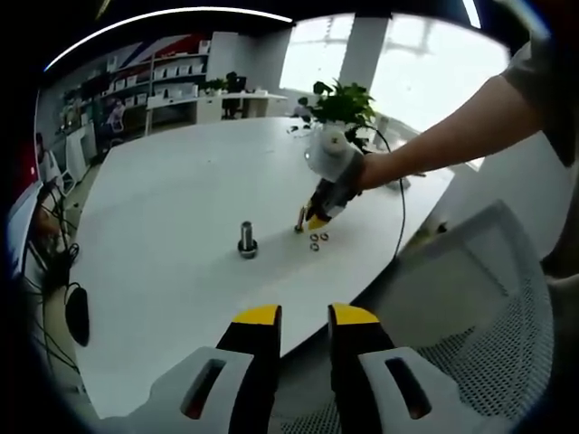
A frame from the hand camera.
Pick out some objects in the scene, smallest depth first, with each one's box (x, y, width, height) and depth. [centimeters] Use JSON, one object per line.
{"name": "silver metal bolt", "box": [238, 222, 20, 37], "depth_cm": 31.7}
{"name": "white desk", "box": [71, 118, 381, 299], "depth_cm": 34.1}
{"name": "green potted plant", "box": [308, 81, 67, 72], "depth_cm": 85.5}
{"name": "green potted plant", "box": [200, 79, 27, 17], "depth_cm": 249.8}
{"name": "white desk", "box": [145, 93, 143, 43], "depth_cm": 305.4}

